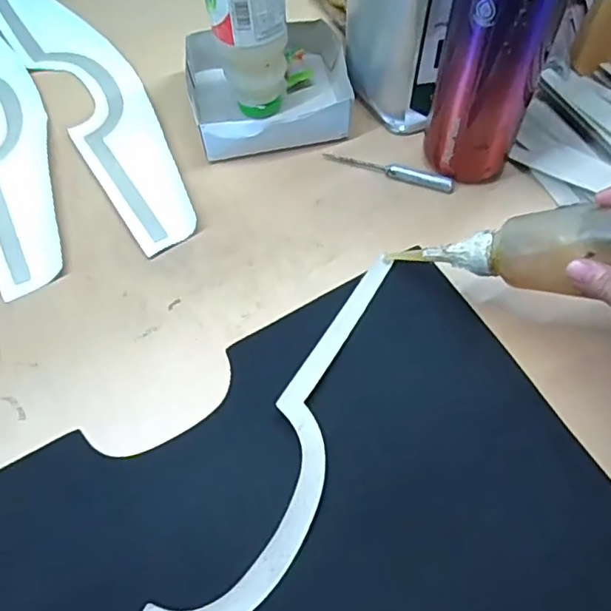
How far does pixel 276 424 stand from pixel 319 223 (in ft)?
0.58

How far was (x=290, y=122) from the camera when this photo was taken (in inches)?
18.44

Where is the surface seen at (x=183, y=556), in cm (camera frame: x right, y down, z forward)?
(-7.1, 14.7, 33.0)

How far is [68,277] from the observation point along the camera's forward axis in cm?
43.5

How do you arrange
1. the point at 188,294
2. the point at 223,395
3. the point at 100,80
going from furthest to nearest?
the point at 100,80 → the point at 188,294 → the point at 223,395

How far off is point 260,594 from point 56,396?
0.621ft

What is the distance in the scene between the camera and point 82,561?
1.098 feet

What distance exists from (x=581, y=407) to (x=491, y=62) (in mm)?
244

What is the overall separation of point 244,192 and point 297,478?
0.803ft

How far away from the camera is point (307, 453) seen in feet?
1.16

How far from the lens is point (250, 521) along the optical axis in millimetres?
340

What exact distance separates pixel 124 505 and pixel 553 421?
279mm

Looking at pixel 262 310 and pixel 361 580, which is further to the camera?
pixel 262 310

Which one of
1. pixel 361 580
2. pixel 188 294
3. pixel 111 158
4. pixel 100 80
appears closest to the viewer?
pixel 361 580

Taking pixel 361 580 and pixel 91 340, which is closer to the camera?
pixel 361 580

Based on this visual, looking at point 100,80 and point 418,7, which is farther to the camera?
point 100,80

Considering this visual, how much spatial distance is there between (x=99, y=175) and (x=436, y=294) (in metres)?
0.30

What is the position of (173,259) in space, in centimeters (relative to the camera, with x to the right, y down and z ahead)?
(-10.4, -3.6, 44.5)

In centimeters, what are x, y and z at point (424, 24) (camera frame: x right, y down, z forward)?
(8.9, -20.9, 42.1)

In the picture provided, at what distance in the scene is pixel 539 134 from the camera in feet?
1.62

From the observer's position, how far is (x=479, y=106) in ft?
1.39

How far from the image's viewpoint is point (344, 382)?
0.38m

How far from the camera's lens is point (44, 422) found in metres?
0.38
